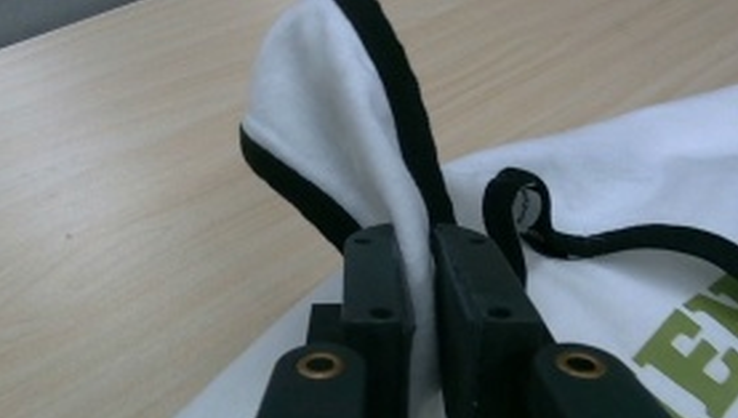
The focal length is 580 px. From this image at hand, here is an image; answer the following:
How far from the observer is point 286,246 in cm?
18.9

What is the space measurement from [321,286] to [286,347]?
0.022 metres

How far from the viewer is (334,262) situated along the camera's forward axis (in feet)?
0.605

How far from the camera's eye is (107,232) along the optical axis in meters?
0.196

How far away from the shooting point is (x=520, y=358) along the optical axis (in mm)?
76

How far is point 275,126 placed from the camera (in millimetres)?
132

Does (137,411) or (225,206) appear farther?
(225,206)

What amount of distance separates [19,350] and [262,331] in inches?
2.79

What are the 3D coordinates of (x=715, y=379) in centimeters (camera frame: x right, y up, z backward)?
(8.8, -4.4, -14.5)

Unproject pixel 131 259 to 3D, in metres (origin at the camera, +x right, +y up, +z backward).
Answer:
(-0.077, -0.017, -0.188)

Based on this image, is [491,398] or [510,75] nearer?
[491,398]

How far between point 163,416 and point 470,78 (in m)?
0.179

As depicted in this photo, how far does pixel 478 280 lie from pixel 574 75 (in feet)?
0.629

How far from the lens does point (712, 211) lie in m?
0.182

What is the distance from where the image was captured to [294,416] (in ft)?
0.199

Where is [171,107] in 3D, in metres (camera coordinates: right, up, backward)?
(-0.083, 0.043, -0.245)

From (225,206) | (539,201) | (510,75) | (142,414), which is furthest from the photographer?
(510,75)

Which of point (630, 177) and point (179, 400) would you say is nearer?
point (179, 400)

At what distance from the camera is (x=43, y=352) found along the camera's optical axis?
16.5cm

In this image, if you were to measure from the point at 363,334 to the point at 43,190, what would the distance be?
0.183 metres

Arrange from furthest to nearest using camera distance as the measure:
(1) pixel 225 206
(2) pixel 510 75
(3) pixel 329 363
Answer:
(2) pixel 510 75 → (1) pixel 225 206 → (3) pixel 329 363

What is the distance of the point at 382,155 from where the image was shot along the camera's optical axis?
0.379ft
